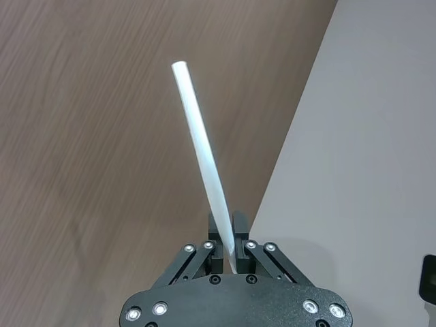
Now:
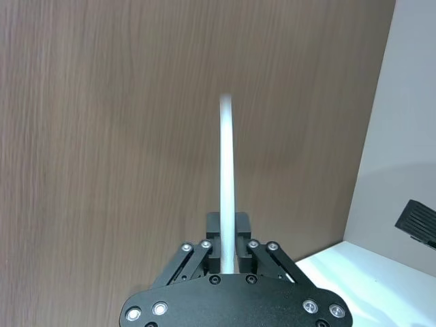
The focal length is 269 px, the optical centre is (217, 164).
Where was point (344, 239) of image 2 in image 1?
hidden
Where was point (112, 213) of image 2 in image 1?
out of view
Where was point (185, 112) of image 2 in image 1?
[89, 154]
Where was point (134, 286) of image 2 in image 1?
out of view
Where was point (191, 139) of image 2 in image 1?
[88, 180]
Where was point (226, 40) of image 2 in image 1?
[147, 100]
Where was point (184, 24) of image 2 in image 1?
[109, 77]
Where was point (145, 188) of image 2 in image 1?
[21, 221]
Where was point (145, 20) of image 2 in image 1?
[71, 64]
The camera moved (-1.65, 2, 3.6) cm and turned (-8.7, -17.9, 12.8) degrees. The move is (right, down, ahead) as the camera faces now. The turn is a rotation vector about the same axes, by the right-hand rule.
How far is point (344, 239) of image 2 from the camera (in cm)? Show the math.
Same point in image 1: hidden, so can't triangulate
Estimated depth: about 75.4 cm
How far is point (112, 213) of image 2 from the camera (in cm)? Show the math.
Same point in image 1: out of view, so can't triangulate
Estimated depth: about 27.5 cm
